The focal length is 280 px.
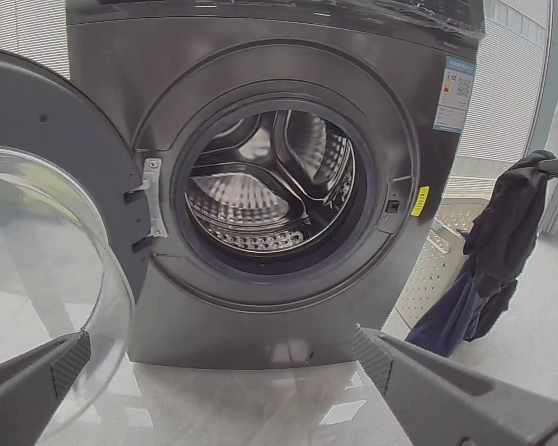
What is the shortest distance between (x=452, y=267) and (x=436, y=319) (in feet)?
0.439

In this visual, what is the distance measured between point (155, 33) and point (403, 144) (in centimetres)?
37.8

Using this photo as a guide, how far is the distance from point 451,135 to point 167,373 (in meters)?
0.759

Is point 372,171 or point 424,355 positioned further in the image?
point 372,171

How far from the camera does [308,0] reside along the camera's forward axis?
10.77 inches

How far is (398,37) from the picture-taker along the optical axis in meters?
0.318

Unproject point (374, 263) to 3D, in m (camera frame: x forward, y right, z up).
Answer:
(0.525, 0.177, -0.076)

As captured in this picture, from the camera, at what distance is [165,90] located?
0.304 meters

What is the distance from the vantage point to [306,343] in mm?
623

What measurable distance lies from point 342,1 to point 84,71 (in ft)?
1.094

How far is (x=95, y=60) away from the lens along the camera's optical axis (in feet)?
0.856

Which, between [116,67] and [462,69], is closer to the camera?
[116,67]

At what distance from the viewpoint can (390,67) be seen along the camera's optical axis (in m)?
0.340

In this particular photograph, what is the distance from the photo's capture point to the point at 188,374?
621mm

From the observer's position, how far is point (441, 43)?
0.333 m

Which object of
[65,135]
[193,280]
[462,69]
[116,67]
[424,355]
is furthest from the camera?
[193,280]

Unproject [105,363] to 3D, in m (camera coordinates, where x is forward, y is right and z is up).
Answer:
(0.249, -0.177, -0.158)

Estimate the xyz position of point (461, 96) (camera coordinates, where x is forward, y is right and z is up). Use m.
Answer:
(0.383, 0.290, 0.183)

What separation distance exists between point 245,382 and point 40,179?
0.628m

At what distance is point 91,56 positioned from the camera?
0.256 meters

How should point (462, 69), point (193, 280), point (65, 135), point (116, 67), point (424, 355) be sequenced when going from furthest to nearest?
point (193, 280) → point (462, 69) → point (116, 67) → point (65, 135) → point (424, 355)

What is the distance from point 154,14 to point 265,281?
444 mm

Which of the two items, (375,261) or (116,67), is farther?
(375,261)
